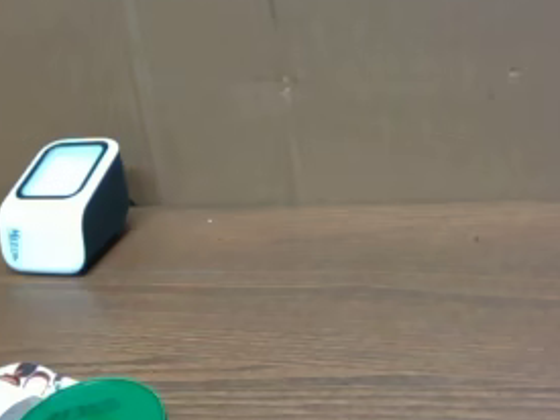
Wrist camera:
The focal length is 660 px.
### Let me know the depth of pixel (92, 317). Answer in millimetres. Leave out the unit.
500

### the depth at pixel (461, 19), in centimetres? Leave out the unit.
55.8

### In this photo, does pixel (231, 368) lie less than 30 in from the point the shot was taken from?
yes

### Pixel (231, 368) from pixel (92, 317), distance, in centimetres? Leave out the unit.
13.8

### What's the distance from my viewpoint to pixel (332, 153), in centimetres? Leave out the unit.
63.0

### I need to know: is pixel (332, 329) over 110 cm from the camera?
no

